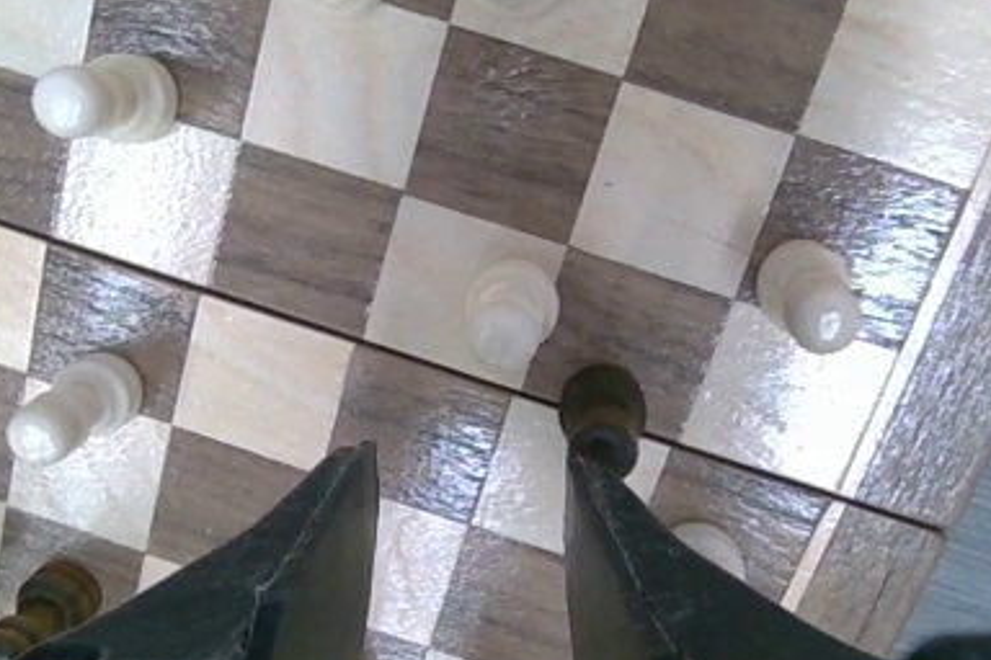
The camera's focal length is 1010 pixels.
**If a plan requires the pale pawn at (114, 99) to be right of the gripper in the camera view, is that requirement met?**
no

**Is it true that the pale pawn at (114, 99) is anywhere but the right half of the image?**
yes

